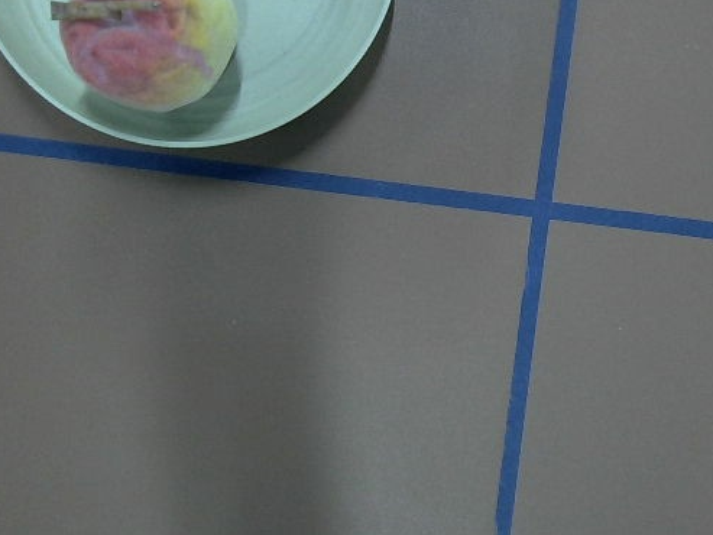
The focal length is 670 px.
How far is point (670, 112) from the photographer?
379mm

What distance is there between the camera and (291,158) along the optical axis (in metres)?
0.39

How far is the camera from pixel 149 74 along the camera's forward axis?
0.31 meters

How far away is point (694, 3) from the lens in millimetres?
376

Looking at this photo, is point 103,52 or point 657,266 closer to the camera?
point 103,52

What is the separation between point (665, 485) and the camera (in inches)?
15.37

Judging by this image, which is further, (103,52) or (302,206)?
(302,206)

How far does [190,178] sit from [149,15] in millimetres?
105

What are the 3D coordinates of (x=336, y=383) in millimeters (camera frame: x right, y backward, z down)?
(-11, -392, 68)

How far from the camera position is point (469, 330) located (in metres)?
0.39

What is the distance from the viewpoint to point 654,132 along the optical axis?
1.247 ft

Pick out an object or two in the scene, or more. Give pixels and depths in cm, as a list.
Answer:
- peach [148, 26]: 30.4 cm

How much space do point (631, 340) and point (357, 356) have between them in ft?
0.53

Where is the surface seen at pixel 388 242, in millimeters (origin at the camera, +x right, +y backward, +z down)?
(19, -387, -15)

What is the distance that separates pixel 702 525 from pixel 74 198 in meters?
0.41

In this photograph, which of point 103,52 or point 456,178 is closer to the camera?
point 103,52

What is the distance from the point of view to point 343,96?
1.256ft

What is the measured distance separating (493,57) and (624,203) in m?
0.12
